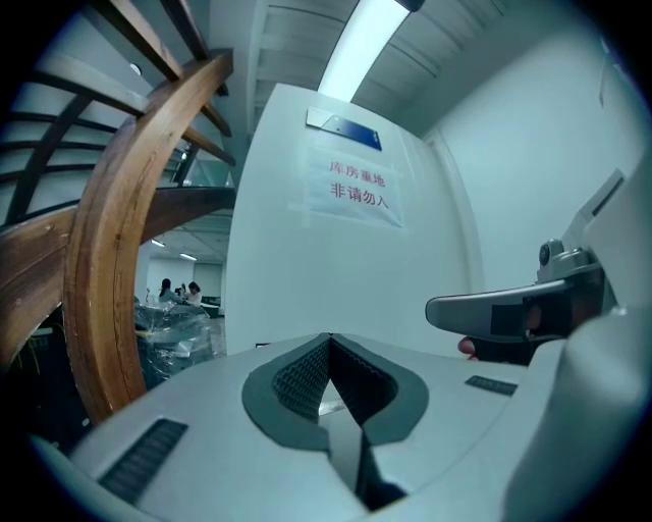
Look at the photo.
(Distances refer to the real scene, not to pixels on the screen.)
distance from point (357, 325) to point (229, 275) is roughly 11.2 inches
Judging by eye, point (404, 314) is 15.1 inches from the camera.
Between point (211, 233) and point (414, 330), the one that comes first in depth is point (414, 330).
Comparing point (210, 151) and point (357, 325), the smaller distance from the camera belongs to point (357, 325).
